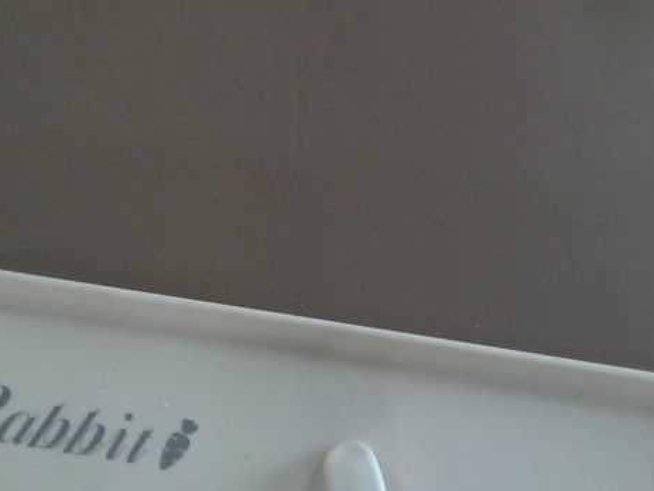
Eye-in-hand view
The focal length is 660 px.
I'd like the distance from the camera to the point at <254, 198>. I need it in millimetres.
234 millimetres
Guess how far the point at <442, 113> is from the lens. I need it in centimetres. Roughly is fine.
24 centimetres
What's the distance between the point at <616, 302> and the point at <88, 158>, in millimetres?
192 millimetres
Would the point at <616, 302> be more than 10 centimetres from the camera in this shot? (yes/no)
yes
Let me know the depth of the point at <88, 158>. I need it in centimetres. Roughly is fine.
24 centimetres
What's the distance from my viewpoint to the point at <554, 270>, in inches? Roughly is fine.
9 inches
